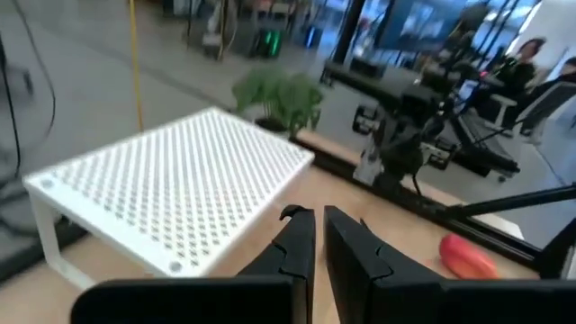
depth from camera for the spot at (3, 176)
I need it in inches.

58.3 inches

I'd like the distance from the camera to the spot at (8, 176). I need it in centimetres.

148.9 centimetres

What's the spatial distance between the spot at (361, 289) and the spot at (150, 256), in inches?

9.8 inches

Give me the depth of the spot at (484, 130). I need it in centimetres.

109.2 centimetres

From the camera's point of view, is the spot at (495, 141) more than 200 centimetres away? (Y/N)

N

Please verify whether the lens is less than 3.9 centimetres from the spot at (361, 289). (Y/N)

N

